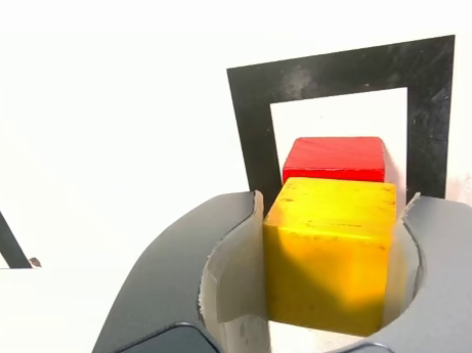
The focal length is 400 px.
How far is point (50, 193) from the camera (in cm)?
24.3
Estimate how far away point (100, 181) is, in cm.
23.1
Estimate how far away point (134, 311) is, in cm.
8.0
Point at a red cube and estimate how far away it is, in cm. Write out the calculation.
Pixel: (334, 160)
Opposite edges: (286, 159), (385, 159)
Apparent size = 385 − 286 = 99 px
True size ≈ 4.0 cm
Depth = focal length × true size / apparent size = 400 × 4.0 / 99 = 16.2 cm
